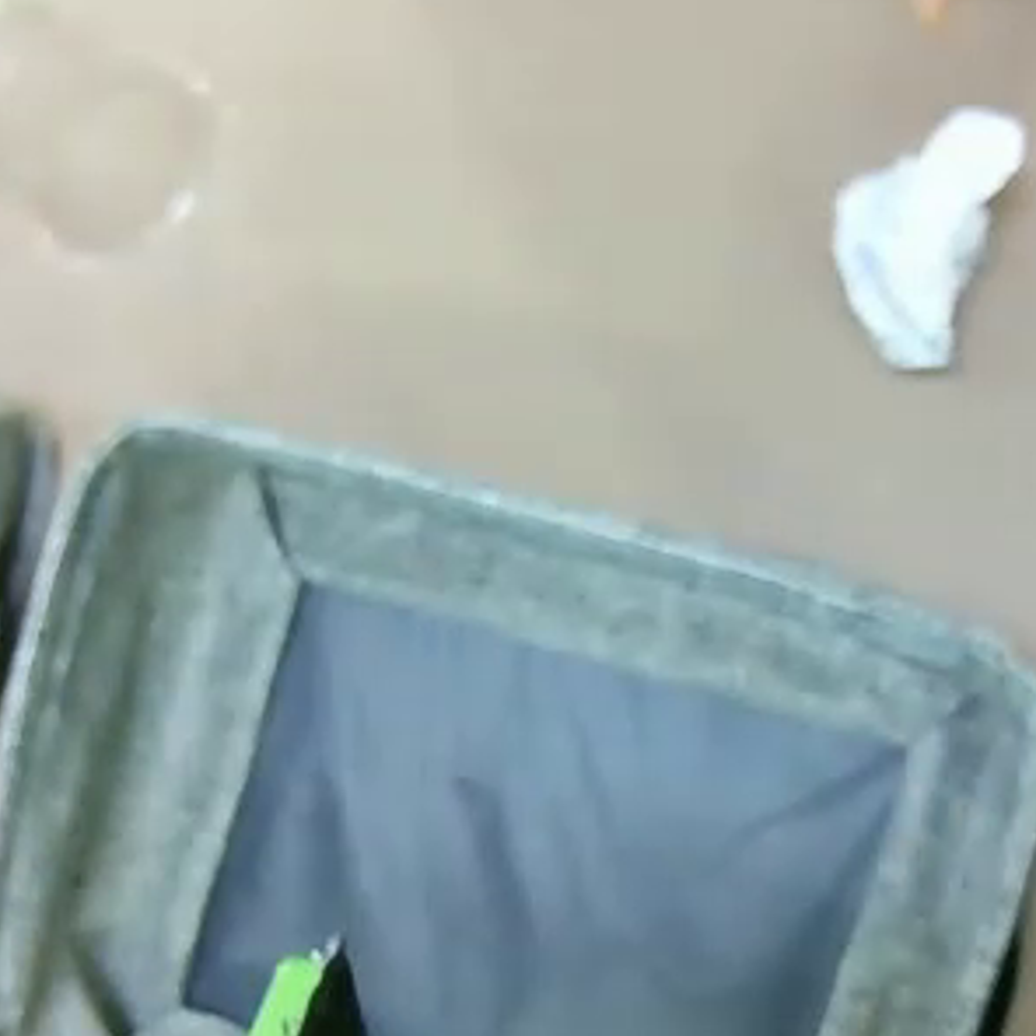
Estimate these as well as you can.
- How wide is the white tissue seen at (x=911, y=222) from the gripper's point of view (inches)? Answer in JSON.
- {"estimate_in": 2}
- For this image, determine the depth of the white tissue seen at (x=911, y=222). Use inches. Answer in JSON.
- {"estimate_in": 13}
